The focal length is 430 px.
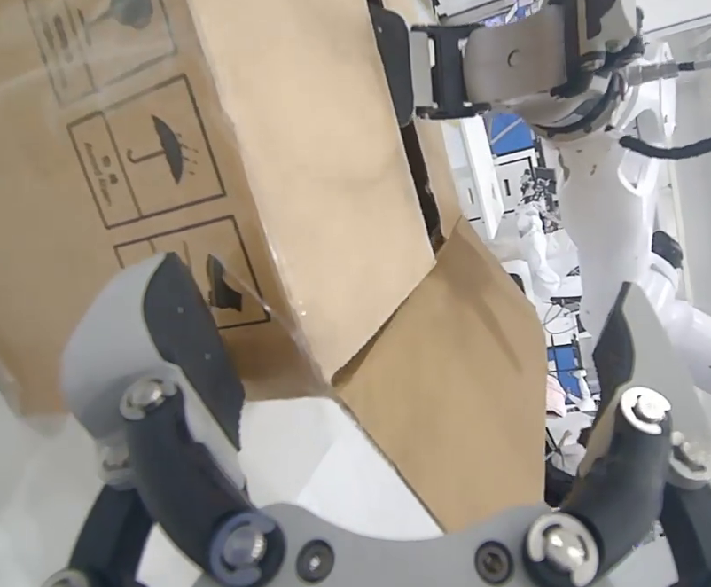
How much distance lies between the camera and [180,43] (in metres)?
0.107

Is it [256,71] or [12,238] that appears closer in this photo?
[256,71]

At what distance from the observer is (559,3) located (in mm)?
171

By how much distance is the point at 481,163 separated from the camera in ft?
6.022

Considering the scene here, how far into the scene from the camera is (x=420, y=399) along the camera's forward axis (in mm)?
161

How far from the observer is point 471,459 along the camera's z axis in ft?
0.542

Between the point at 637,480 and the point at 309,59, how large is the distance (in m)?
0.147

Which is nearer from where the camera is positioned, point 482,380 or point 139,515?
point 139,515

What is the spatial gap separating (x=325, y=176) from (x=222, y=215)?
0.039m

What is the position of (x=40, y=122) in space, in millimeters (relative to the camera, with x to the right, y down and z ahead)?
(-98, -53, 135)

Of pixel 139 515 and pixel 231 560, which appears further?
pixel 139 515

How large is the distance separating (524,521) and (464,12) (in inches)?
236.44

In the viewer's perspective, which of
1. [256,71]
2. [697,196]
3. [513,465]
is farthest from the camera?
[697,196]

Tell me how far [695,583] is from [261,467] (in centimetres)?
32.7

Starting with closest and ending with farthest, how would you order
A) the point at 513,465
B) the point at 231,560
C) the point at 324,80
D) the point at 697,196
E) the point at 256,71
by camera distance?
the point at 231,560 < the point at 256,71 < the point at 324,80 < the point at 513,465 < the point at 697,196

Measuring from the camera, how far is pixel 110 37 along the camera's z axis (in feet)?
0.373

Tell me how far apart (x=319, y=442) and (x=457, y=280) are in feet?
0.808

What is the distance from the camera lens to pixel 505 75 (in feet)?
0.659

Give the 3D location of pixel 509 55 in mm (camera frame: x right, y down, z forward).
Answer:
(77, -120, 197)

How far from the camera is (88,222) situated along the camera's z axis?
142 mm

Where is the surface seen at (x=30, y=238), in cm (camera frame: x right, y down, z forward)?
(-11.4, -1.9, 15.7)

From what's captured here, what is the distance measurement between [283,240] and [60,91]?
8.0 centimetres

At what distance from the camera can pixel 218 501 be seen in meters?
0.072
